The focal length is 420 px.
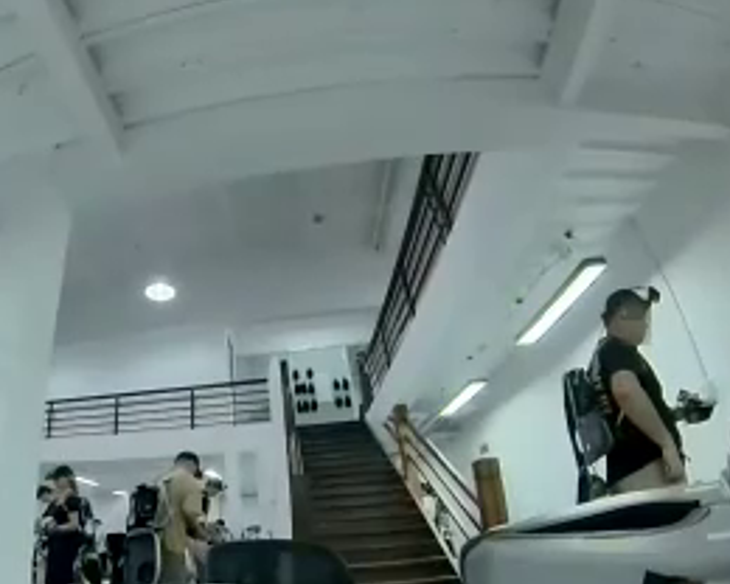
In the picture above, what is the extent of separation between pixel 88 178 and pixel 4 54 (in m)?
0.667

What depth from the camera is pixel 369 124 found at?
1.962 m

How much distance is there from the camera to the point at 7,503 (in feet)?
2.840

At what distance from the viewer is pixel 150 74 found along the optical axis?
154.0 centimetres

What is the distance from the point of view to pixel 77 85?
1.290m

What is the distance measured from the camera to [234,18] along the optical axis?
1.489m

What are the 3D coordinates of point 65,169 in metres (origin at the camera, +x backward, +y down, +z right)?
(-1.710, -0.670, -1.370)

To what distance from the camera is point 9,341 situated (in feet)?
3.731

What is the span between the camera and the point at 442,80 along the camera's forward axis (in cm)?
194.8

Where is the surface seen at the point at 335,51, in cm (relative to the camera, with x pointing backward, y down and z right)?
(-172.7, -97.9, -6.3)

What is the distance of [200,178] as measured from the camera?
1760 mm

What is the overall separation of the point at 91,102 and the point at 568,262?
10.384ft

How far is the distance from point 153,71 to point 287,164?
678 millimetres

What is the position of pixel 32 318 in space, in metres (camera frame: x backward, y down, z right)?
(-1.237, 0.055, -1.199)

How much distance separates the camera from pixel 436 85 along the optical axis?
77.33 inches

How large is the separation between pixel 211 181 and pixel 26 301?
940 mm

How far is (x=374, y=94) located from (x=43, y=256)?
1596mm
